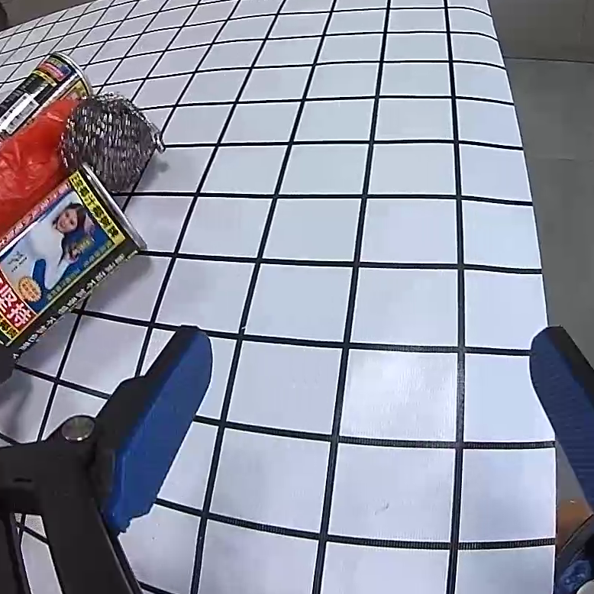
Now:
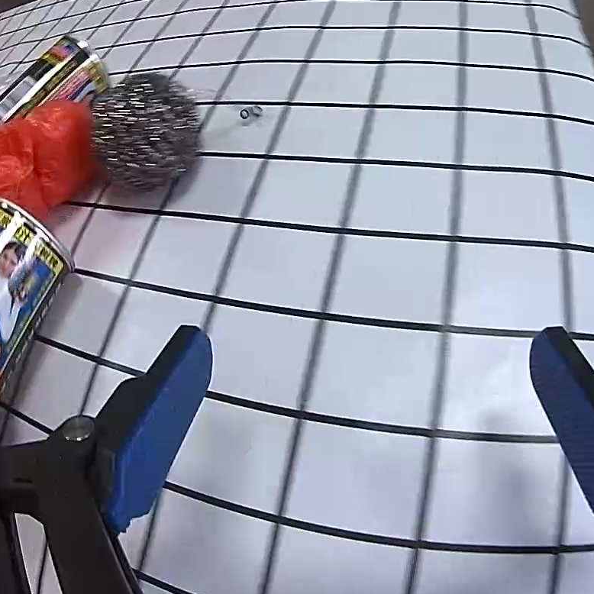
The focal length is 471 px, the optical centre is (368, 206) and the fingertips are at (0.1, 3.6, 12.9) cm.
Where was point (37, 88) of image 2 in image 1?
[30, 102]
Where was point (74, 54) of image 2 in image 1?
[61, 70]
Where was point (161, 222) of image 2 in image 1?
[131, 205]
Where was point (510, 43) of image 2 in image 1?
[426, 41]
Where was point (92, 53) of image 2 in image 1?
[76, 69]
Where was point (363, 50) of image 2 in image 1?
[300, 56]
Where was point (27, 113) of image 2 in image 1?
[22, 124]
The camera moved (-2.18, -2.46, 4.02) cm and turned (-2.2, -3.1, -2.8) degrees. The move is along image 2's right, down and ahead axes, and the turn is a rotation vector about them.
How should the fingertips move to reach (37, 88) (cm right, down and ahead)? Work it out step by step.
In image 1: (30, 102)
Lens distortion: too large to triangulate
Depth: about 21.5 cm
Right of the camera: about -19.1 cm
Down from the camera: about -6.7 cm
From the fingertips = (right, down, depth) - fingertips = (-19.1, -6.7, 21.5) - (0.1, 3.6, 12.9) = (-19.2, -10.3, 8.6) cm
Between the fingers? no
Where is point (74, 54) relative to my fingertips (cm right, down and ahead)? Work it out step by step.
In image 1: (61, 70)
Lens distortion: too large to triangulate
Depth: about 23.0 cm
Right of the camera: about -17.5 cm
Down from the camera: about -9.0 cm
From the fingertips = (right, down, depth) - fingertips = (-17.5, -9.0, 23.0) - (0.1, 3.6, 12.9) = (-17.6, -12.6, 10.1) cm
Between the fingers? no
